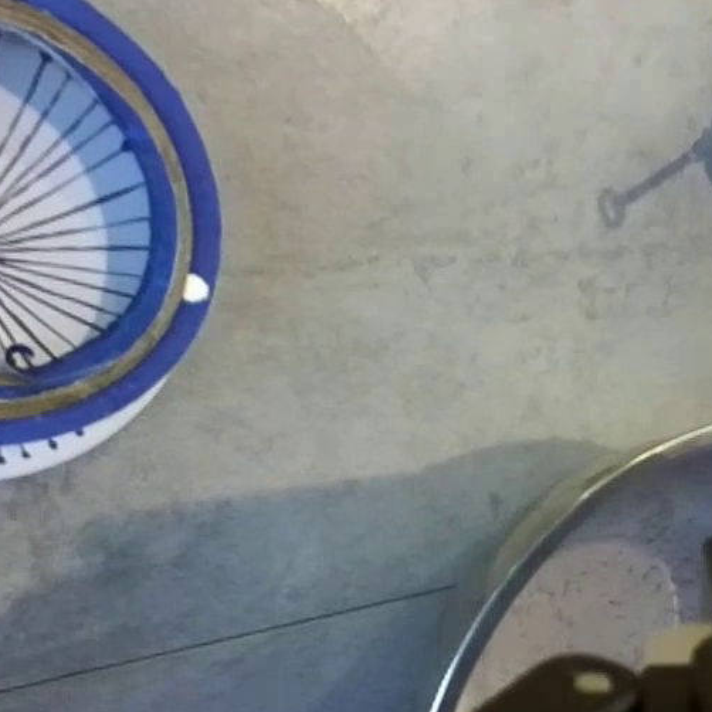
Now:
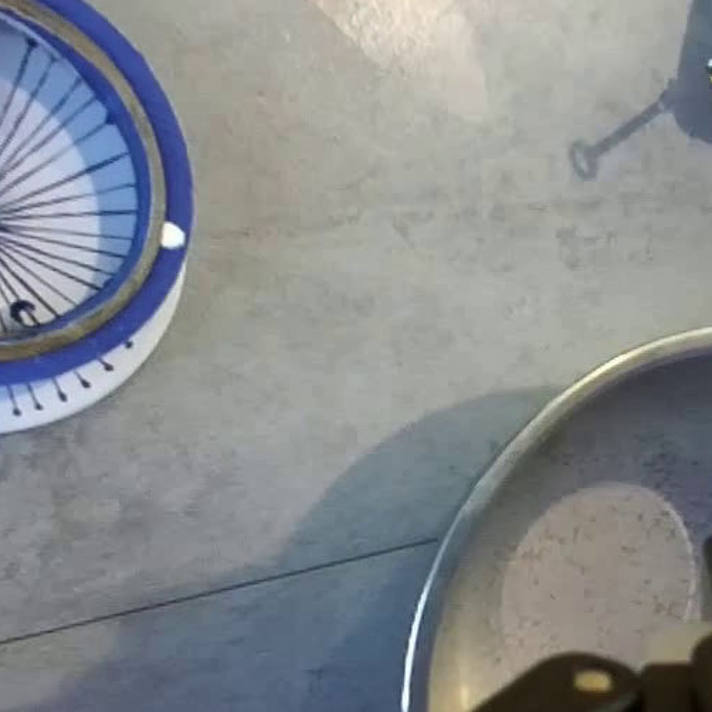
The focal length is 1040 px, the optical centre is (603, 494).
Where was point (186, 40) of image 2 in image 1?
[213, 60]
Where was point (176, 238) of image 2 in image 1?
[199, 292]
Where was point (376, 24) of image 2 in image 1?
[415, 54]
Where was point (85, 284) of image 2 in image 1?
[87, 324]
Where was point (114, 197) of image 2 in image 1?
[125, 232]
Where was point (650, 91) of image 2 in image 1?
[683, 140]
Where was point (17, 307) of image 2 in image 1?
[12, 349]
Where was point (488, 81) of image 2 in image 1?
[524, 121]
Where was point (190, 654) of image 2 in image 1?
[166, 710]
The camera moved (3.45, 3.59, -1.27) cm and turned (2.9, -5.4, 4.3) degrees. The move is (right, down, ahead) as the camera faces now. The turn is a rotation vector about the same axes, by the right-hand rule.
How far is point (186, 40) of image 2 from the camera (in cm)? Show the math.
Same point in image 1: (213, 60)
Lens distortion: small
With the camera's turn undone = (213, 60) rotated by (-2.9, 5.4, -4.3) degrees = (300, 158)
Disparity in y = 158 - 40 = 118 px
Pixels from centre = 158 - 494 = -336 px
Depth = (focal length * move down - pixels from centre * move ahead) / disparity = (1040 * 3.59 - (-336) * (-1.27)) / 118 = (3733.6 - 426.72) / 118 = 3306.88 / 118 = 28.0 cm
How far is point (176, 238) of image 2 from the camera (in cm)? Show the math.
Same point in image 1: (199, 292)
Lens distortion: small
With the camera's turn undone = (199, 292) rotated by (-2.9, 5.4, -4.3) degrees = (299, 378)
Disparity in y = 378 - 238 = 140 px
Pixels from centre = 378 - 494 = -116 px
Depth = (focal length * move down - pixels from centre * move ahead) / disparity = (1040 * 3.59 - (-116) * (-1.27)) / 140 = (3733.6 - 147.32) / 140 = 3586.28 / 140 = 25.6 cm
